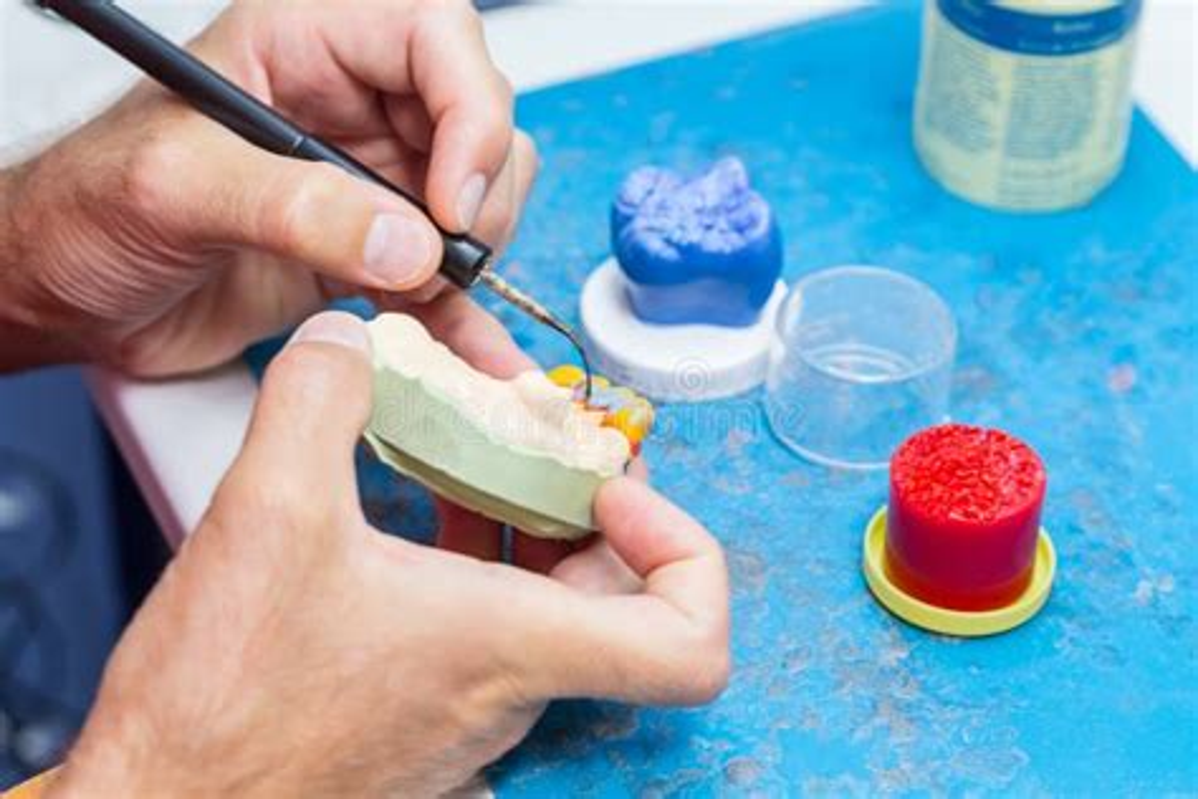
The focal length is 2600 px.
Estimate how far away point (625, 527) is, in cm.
57.2
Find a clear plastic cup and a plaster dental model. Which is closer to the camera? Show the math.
Clear plastic cup: at (858, 365), depth ≈ 68.4 cm
Plaster dental model: at (496, 433), depth ≈ 56.1 cm
Compare the depths: 56.1 < 68.4
Closer to the camera: plaster dental model
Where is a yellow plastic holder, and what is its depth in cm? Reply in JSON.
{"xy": [954, 615], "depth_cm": 60.5}
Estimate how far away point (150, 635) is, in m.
0.522
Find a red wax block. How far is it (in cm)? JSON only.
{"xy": [964, 517], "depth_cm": 59.2}
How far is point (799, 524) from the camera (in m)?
0.637
